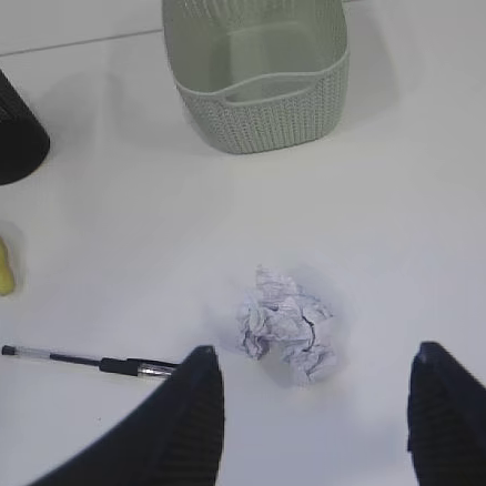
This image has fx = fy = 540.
Is the waste paper at [284, 322] on the left or right of the gripper as seen in the photo?
Answer:
Left.
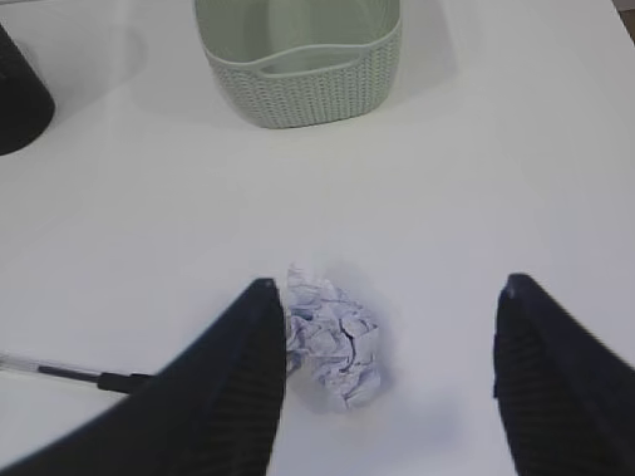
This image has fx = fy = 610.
Is the crumpled waste paper at [333, 337] on the left or right of the gripper as seen in the photo?
Answer:
Left.
